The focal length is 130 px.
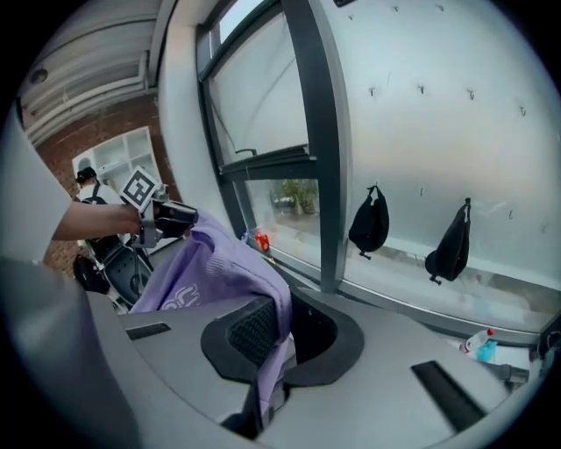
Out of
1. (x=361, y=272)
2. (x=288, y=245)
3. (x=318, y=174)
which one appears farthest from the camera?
(x=288, y=245)

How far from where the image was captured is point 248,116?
1.820ft

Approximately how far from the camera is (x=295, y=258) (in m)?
0.91

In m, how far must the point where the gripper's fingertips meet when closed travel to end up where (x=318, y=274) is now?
0.73

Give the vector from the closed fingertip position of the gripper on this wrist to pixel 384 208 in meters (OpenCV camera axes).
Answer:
(0.334, -0.108, 0.279)

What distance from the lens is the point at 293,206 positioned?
27.33 inches

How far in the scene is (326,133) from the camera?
12.68 inches

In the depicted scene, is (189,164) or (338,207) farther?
(189,164)

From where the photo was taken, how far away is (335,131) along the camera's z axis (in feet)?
0.99

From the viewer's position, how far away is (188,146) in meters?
0.76

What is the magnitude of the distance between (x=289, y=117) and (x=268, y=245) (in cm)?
87.4

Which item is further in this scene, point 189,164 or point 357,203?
point 189,164

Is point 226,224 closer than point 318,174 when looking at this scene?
No

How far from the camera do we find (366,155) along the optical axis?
14.29 inches

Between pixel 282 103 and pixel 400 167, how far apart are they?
1.575 feet

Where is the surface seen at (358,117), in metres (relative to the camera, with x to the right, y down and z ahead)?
(0.224, -0.339, 0.319)

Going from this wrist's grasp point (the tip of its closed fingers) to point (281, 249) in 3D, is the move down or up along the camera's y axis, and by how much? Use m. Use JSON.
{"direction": "down", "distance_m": 0.139}

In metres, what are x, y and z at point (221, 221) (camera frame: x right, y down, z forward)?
(-0.583, -0.027, 1.106)

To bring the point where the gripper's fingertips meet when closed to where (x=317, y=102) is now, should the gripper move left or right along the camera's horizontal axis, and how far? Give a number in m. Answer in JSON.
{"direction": "right", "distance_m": 0.093}

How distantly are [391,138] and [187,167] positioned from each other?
1.18 meters

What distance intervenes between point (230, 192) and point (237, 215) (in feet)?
0.72

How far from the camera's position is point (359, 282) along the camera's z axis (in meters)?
0.63

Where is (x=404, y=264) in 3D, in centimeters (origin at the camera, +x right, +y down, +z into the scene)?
(48.3, 16.4, 42.7)

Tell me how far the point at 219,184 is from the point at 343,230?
977 millimetres

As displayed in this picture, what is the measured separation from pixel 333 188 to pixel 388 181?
0.613 ft

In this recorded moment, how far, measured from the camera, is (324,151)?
352 mm

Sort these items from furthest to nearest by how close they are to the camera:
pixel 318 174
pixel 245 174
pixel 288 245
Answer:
pixel 288 245
pixel 245 174
pixel 318 174
